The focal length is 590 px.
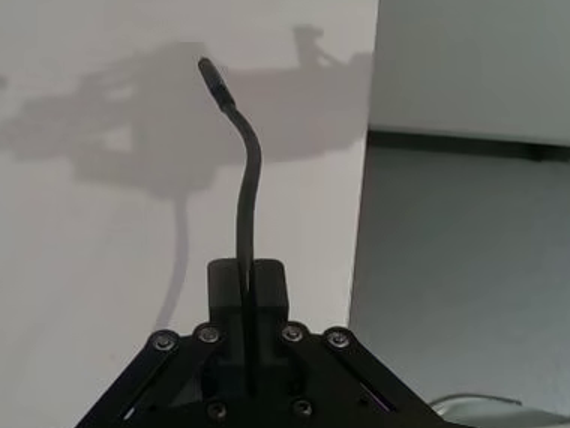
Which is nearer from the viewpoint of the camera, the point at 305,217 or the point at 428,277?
the point at 305,217

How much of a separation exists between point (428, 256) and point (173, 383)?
39.28 inches

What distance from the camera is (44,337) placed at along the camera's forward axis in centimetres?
23.3

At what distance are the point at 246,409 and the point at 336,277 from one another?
0.559 ft

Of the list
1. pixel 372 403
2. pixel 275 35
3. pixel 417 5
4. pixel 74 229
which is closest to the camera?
pixel 372 403

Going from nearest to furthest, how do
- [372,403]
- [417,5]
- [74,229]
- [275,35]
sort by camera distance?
[372,403], [74,229], [275,35], [417,5]

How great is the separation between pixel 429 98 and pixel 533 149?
32.2cm

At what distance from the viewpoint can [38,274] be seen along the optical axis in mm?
250

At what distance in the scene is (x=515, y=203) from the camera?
120.5cm

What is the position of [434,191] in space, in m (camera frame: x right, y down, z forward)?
(0.288, -0.043, 1.189)

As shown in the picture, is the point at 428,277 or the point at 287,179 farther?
the point at 428,277

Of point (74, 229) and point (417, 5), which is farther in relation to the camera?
point (417, 5)

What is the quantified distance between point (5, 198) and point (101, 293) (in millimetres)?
70

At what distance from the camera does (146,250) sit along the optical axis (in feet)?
0.88

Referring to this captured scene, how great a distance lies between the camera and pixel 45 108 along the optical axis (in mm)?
310

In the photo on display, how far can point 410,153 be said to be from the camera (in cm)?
123.8

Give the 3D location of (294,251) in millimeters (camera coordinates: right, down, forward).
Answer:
(4, 18, 285)

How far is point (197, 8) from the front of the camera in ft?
1.25

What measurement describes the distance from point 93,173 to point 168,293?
78 mm

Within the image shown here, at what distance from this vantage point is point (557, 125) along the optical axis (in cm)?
115.4

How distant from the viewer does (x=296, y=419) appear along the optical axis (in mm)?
113

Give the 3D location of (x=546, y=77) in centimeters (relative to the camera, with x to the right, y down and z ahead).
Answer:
(44.7, -23.4, 106.8)

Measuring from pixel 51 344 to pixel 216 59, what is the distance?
197 millimetres
